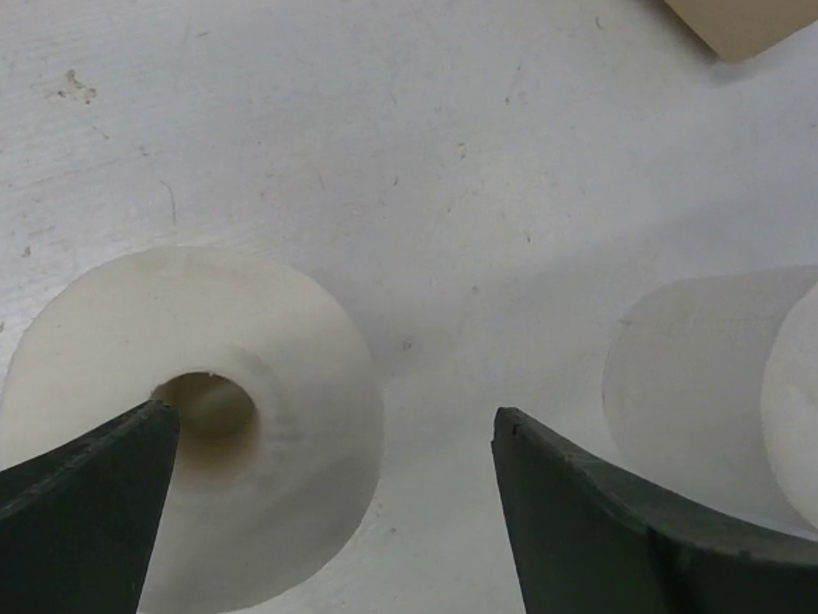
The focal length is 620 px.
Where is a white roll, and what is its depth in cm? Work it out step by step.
Location: (203, 326)
Edge pixels: (74, 281), (332, 555)
Span in the image = √((332 − 74)² + (555 − 281)²) = 376 px
True span ≈ 11.0 cm
Depth = focal length × true span ÷ span in the image = 620 × 11.0 ÷ 376 = 18.1 cm
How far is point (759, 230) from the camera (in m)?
0.329
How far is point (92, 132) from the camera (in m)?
0.267
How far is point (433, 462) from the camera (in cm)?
29.7
